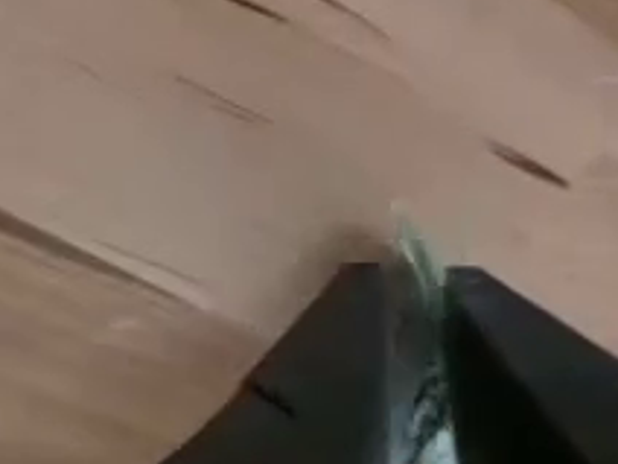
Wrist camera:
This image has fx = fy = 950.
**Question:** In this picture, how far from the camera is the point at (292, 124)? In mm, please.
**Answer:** 105 millimeters or so.

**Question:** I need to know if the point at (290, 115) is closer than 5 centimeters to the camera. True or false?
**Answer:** false

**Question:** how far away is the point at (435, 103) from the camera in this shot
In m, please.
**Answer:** Estimated at 0.103 meters.

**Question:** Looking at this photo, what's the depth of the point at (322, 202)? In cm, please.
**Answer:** Somewhere near 11.0 centimeters.

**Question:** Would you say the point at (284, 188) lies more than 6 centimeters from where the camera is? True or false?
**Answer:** true

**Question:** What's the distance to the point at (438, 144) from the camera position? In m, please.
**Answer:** I'd say 0.105 meters.

